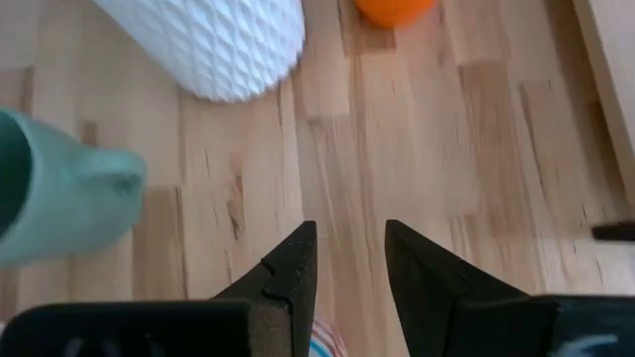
(1) If a robot misplaced the green mug near (71, 183) onto the orange mug near (389, 18)'s location, which direction in the image fixes it, right or left?
Solution: left
(2) If you stood facing the lens, would the orange mug near (389, 18) be on your right compared to the green mug near (71, 183)?
Solution: no
